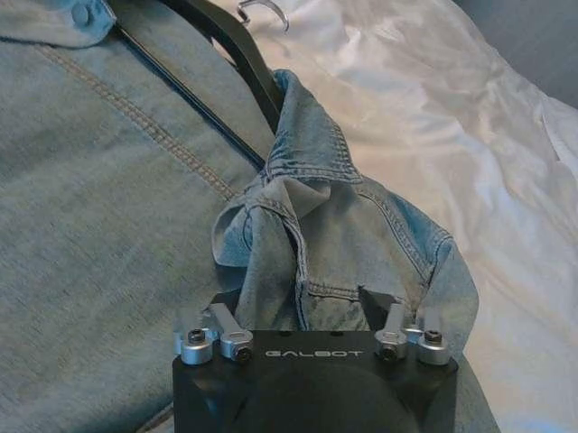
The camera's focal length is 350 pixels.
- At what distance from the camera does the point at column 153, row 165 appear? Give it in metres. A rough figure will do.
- 0.26 m.
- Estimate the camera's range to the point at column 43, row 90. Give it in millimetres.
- 250 mm.
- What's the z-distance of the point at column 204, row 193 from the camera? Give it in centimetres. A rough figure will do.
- 26 cm.
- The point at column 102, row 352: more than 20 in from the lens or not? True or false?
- False.
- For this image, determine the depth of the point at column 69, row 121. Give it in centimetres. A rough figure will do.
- 25 cm.
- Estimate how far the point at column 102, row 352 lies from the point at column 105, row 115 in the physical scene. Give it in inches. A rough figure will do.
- 7 in.
